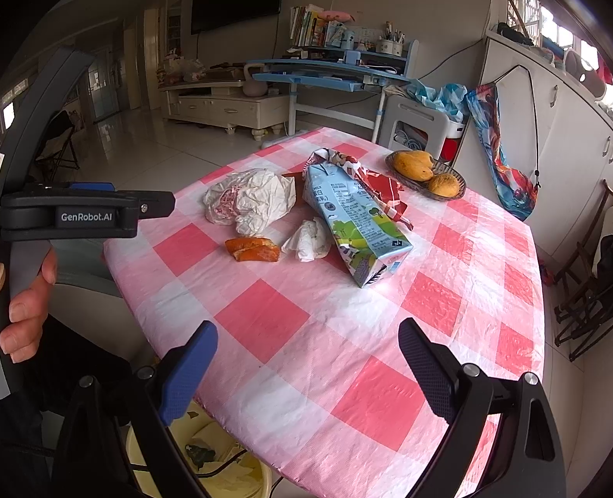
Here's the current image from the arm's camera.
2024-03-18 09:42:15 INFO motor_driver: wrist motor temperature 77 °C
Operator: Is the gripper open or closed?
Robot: The gripper is open.
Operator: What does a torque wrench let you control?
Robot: How tightly a bolt is turned
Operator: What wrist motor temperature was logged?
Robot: The logged wrist motor temperature was 77 °C.
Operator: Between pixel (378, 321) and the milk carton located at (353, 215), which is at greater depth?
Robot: The milk carton located at (353, 215).
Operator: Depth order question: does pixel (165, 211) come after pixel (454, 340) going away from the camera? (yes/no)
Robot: no
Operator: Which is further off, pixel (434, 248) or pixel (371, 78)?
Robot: Pixel (371, 78) is the more distant one.
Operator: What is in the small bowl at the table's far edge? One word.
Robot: Fruit
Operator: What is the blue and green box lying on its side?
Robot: It is a drink carton.
